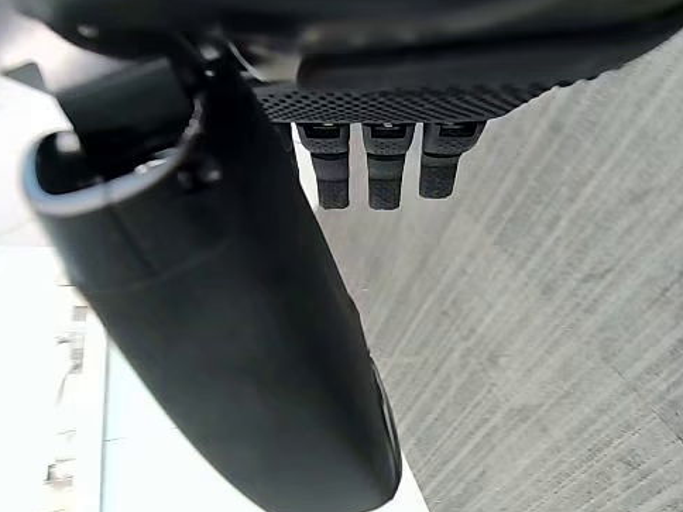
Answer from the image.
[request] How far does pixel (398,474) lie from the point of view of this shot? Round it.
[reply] 3 inches.
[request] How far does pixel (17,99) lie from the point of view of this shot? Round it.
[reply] 61 inches.
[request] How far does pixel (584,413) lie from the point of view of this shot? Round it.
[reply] 28 inches.
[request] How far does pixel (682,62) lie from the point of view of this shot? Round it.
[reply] 23 inches.
